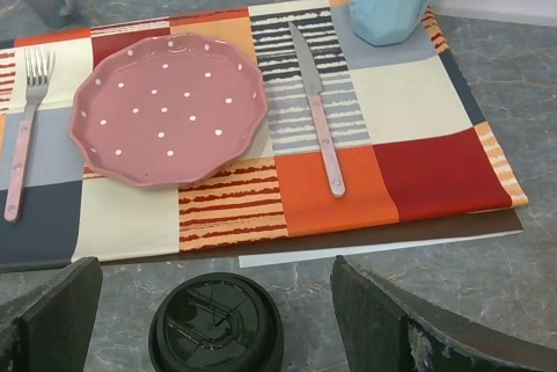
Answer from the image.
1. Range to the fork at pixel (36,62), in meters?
0.520 meters
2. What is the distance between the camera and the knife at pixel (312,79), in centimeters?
46.6 centimeters
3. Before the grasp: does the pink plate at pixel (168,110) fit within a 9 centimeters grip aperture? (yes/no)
no
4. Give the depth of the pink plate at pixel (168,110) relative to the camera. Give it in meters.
0.457 meters
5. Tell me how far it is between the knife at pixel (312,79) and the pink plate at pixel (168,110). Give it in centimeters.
15.1 centimeters
